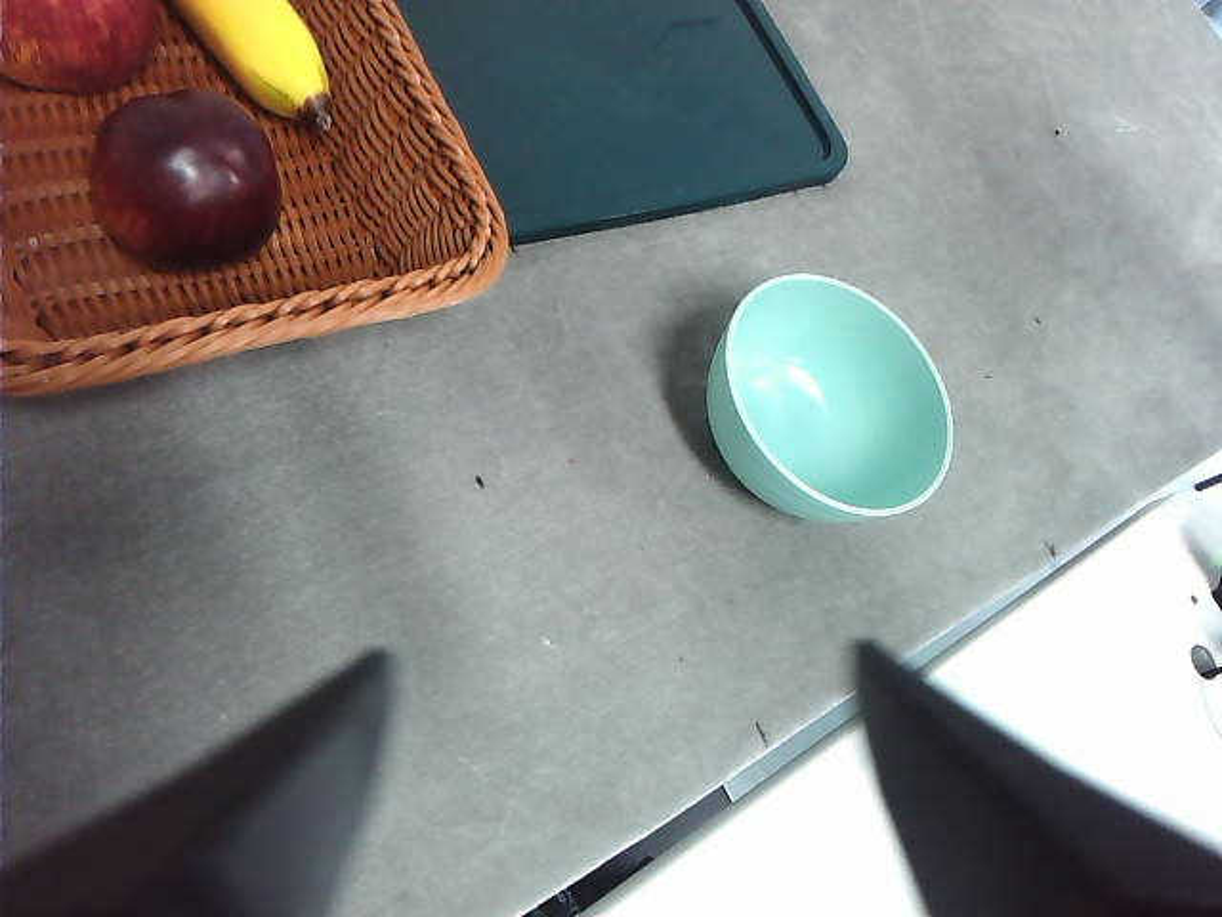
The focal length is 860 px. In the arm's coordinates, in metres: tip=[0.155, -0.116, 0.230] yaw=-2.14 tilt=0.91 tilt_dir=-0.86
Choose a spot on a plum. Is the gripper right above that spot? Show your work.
Plum: pixel (188, 174)
Where the gripper would land: (411, 826)
Offset right in the image ≈ -0.106 m
Offset up in the image ≈ 0.186 m
Image right, in the arm's axes = (cos(yaw), sin(yaw)) = (cos(-2.14), sin(-2.14)) = (-0.539, -0.842)
Image up, in the arm's axes = (-sin(yaw), cos(yaw)) = (0.842, -0.539)
Move = offset right * image right + offset up * image up = -0.106 * (-0.539, -0.842) + 0.186 * (0.842, -0.539) = (0.214, -0.011) m
Goal = tip + move = (0.155, -0.116) + (0.214, -0.011) = (0.369, -0.127) m
Distance to move = sqrt(0.214^2 + (-0.011)^2) = 0.214 m
Lined up (within 0.02 m)? 0.214 >= 0.02, so no
